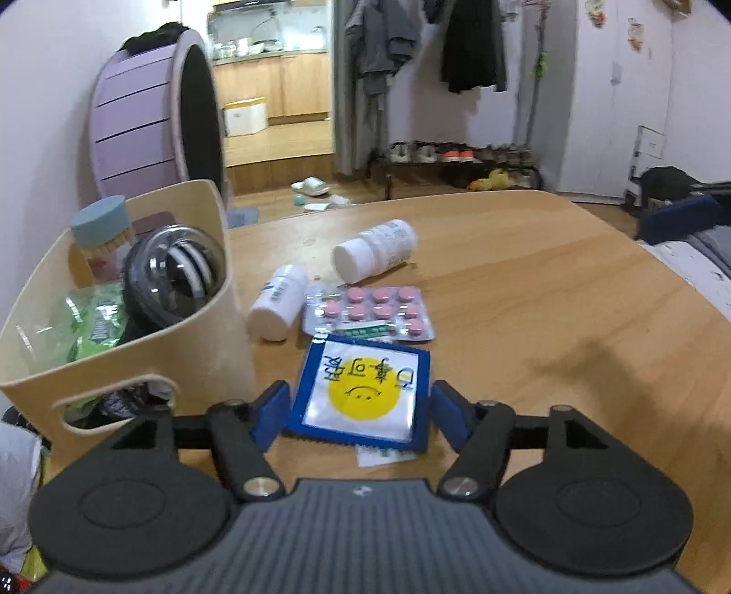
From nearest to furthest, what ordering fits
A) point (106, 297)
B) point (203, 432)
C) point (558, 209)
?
point (203, 432) < point (106, 297) < point (558, 209)

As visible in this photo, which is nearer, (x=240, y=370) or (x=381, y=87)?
(x=240, y=370)

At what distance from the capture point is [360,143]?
1726 millimetres

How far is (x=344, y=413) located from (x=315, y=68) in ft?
11.29

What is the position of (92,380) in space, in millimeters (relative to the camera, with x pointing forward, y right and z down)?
(95, -100, 27)

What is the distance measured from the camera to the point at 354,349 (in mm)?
176

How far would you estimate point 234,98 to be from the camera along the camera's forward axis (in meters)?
2.68

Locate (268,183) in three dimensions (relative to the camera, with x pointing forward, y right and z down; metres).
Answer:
(1.892, -0.552, -0.735)

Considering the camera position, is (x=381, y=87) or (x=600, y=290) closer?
(x=600, y=290)

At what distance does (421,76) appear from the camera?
1.62 metres

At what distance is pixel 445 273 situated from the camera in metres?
0.26

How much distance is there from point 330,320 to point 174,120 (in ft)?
2.71

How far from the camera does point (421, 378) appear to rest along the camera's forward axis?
164mm

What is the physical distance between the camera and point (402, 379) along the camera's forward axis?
0.536ft

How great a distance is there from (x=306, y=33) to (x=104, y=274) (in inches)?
151.22

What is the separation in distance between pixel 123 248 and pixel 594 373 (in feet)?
1.07

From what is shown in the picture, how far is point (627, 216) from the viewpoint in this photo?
70.43 inches

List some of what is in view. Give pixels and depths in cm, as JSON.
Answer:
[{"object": "cream container", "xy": [192, 338], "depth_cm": 10.9}, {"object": "blue-lidded jar", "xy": [103, 228], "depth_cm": 18.0}, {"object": "larger white bottle", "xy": [377, 255], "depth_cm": 22.8}, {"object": "yellow smiley", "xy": [361, 393], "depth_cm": 15.9}, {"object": "small white bottle", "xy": [278, 308], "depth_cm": 18.5}, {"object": "wooden table", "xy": [526, 292], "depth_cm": 23.7}]
